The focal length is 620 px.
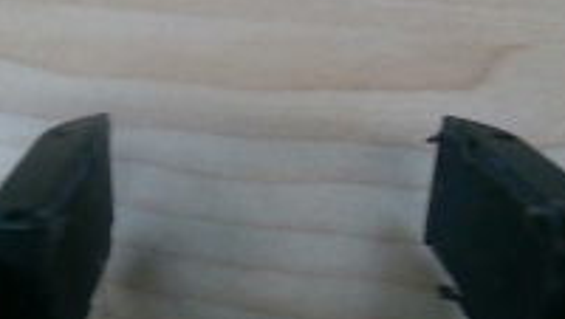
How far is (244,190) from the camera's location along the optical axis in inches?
4.64

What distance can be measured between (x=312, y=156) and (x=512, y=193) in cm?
5.1

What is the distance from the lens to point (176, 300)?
0.107m

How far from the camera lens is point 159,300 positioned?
107mm

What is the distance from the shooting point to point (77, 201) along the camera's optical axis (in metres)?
0.077

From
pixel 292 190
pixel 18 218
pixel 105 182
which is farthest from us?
pixel 292 190

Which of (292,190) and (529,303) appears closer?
(529,303)

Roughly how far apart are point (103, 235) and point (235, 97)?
1.75 inches

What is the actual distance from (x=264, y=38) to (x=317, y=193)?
39 millimetres

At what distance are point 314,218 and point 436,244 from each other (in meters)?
0.022

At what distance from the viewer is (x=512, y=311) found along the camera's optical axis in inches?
3.03

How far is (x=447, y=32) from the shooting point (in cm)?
13.8

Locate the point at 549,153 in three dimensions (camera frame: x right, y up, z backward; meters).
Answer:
(0.051, 0.001, -0.125)

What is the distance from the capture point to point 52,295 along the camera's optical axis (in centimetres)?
6.7

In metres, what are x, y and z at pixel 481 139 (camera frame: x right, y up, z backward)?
(0.027, 0.003, -0.087)

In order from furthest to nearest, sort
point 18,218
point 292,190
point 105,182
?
1. point 292,190
2. point 105,182
3. point 18,218

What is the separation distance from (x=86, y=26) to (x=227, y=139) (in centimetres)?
4.4

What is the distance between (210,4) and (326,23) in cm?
2.7

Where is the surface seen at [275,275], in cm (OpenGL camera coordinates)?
(-0.2, -2.0, -11.0)

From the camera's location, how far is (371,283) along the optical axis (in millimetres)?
111

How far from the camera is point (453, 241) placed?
0.090m

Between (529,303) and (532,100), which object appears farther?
(532,100)

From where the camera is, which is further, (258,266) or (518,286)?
(258,266)
